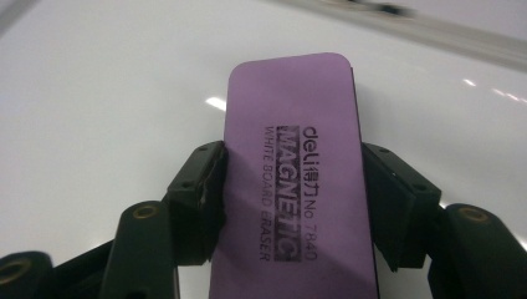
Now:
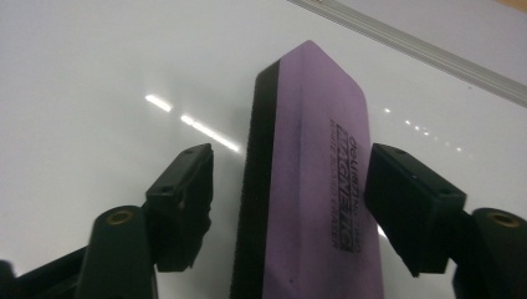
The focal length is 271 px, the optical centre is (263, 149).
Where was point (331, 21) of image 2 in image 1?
[422, 47]
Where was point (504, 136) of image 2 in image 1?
out of view
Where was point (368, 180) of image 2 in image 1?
on the gripper
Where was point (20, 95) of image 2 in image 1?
[81, 190]
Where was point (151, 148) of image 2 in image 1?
hidden
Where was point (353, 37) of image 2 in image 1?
[458, 66]
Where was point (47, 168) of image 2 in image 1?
hidden
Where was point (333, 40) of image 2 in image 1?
[429, 74]
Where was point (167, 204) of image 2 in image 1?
on the gripper
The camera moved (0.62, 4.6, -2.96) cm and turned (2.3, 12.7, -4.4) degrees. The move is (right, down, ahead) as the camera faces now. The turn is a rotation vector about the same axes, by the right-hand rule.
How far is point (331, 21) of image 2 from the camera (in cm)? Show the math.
In image 1: (422, 47)
Lens distortion: small
Corrected for the turn = (422, 47) rotated by (-2.3, -12.7, 4.4) degrees = (354, 77)
Shift in y = 77 - 21 = 56 px
Pixels from centre = 77 - 149 = -72 px
Depth = (focal length * move down - pixels from centre * move ahead) / shift = (271 * 4.6 - (-72) * (-2.96)) / 56 = (1246.6 - 213.12) / 56 = 1033.48 / 56 = 18.5 cm
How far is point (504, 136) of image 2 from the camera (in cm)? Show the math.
In image 1: out of view, so can't triangulate
Depth ≈ 16.0 cm
